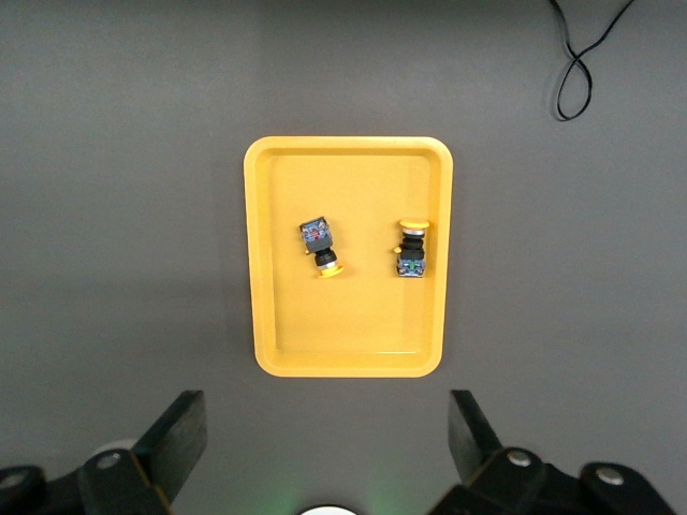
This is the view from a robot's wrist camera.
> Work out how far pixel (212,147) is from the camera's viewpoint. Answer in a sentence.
It's 55.2 cm away.
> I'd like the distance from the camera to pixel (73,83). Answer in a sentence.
That's 53.4 cm.
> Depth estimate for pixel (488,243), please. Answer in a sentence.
It's roughly 57.7 cm from the lens.
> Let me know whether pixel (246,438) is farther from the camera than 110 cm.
no
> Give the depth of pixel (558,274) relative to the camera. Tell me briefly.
Roughly 58.6 cm from the viewpoint.
